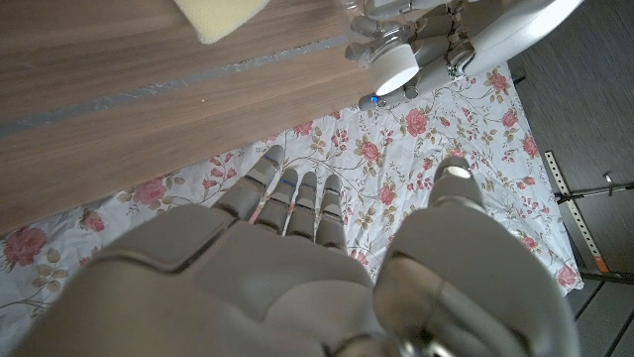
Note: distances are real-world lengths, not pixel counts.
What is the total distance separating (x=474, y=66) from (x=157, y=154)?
0.463m

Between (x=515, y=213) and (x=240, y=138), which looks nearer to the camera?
(x=240, y=138)

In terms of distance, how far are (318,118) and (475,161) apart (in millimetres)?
563

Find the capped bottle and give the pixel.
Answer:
(395, 70)

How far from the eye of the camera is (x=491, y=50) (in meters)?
0.176

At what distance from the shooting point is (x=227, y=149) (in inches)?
19.75

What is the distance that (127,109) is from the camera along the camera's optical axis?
266 millimetres

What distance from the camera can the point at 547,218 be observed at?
2.639 ft

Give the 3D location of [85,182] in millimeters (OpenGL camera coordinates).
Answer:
(-384, 5, -359)

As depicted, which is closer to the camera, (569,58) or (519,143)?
(519,143)

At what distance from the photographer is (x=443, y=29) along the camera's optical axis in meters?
0.201

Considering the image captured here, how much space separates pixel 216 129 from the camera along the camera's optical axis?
1.315 ft

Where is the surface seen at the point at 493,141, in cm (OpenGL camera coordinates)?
(62.7, 15.1, -79.8)

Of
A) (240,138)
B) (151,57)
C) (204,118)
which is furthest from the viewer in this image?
(240,138)

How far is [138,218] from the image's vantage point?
1.514 feet

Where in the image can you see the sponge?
(220, 14)

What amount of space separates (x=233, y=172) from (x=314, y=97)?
0.814ft

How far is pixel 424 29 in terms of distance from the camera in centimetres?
20.3

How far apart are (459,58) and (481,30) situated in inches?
0.83
